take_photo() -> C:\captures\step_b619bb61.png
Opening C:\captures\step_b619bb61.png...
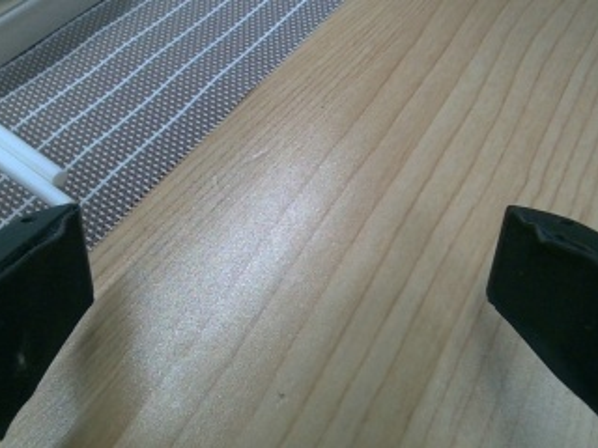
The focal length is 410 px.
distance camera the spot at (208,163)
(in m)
0.123

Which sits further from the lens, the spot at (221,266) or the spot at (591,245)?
spot at (221,266)

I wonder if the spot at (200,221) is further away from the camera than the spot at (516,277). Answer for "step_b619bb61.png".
Yes.

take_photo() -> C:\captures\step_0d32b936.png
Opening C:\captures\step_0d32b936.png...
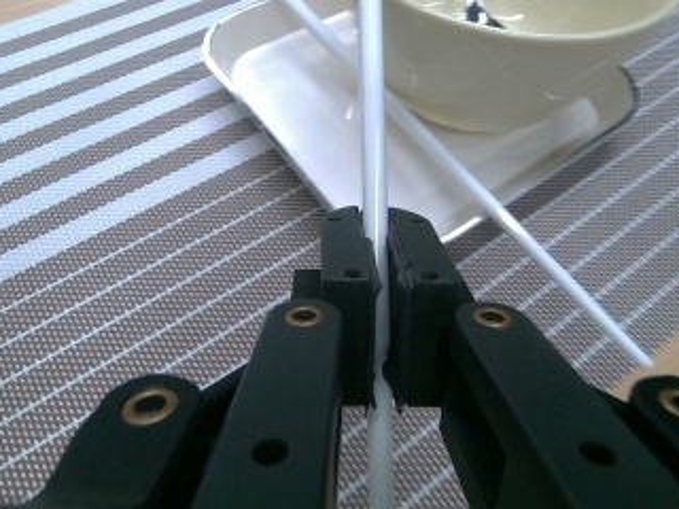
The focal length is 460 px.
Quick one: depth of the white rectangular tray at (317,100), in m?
0.207

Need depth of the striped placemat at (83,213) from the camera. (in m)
0.179

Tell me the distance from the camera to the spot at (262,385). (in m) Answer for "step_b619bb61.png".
0.095

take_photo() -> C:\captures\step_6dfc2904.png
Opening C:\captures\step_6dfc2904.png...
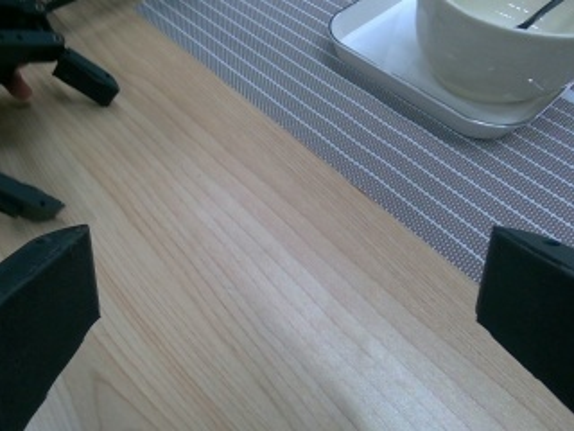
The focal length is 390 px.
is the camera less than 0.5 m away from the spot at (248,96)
Yes.

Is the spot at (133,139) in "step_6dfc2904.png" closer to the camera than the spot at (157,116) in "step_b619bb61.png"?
No.

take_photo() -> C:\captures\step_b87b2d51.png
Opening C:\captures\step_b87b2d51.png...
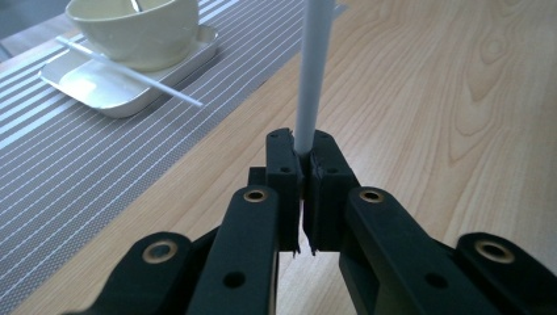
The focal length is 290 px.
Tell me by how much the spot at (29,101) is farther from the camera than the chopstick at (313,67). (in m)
0.213

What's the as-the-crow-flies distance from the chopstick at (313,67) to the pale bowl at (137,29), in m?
0.223

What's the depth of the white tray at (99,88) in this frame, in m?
0.286

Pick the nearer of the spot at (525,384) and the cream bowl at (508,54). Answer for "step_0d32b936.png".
spot at (525,384)

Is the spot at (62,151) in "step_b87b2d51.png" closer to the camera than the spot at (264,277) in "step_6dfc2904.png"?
No.

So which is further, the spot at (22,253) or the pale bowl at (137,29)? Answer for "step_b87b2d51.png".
pale bowl at (137,29)

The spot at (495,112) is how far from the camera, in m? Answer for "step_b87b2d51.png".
0.211

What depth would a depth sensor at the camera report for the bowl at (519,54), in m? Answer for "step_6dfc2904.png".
0.207

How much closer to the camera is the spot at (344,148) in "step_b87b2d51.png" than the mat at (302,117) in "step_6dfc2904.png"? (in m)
0.055

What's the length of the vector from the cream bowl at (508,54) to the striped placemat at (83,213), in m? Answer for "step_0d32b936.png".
0.162

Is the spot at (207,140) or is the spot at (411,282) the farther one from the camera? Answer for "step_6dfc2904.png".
spot at (207,140)

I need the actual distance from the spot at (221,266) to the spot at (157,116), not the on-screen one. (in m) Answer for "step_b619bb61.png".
0.057

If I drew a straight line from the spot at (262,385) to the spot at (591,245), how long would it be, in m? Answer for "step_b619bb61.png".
0.071

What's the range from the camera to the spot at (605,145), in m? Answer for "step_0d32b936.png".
0.201

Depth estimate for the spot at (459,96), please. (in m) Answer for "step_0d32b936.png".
0.164

